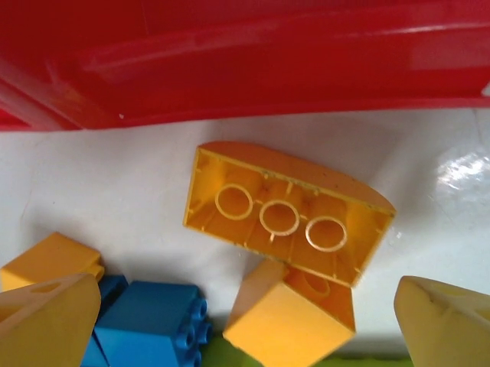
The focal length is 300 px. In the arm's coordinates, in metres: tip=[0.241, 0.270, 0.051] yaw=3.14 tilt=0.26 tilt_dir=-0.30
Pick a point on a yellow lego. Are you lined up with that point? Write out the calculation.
Yellow lego: at (276, 204)
Where the gripper would land: (258, 263)
Gap right in the image ≈ 0.005 m
Gap up in the image ≈ 0.019 m
Image right, in the arm's axes = (cos(yaw), sin(yaw)) = (cos(3.14), sin(3.14)) = (-1.000, 0.002)
Image up, in the arm's axes = (-sin(yaw), cos(yaw)) = (-0.002, -1.000)
Move = gap right × image right + gap up × image up = 0.005 × (-1.000, 0.002) + 0.019 × (-0.002, -1.000) = (-0.005, -0.019) m
Target = tip + move = (0.241, 0.270) + (-0.005, -0.019) = (0.236, 0.251) m
Distance to move = √((-0.005)² + (-0.019)²) = 0.01965 m
Lined up (within 0.02 m)? 0.01965 < 0.02, so yes
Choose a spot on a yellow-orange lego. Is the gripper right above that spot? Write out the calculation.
Yellow-orange lego: at (292, 316)
Where the gripper would land: (258, 263)
Gap right in the image ≈ 0.014 m
Gap up in the image ≈ -0.015 m
Image right, in the arm's axes = (cos(yaw), sin(yaw)) = (cos(3.14), sin(3.14)) = (-1.000, 0.002)
Image up, in the arm's axes = (-sin(yaw), cos(yaw)) = (-0.002, -1.000)
Move = gap right × image right + gap up × image up = 0.014 × (-1.000, 0.002) + (-0.015) × (-0.002, -1.000) = (-0.014, 0.015) m
Target = tip + move = (0.241, 0.270) + (-0.014, 0.015) = (0.227, 0.285) m
Distance to move = √((-0.014)² + 0.015²) = 0.021 m
Lined up (within 0.02 m)? 0.021 ≥ 0.02, so no
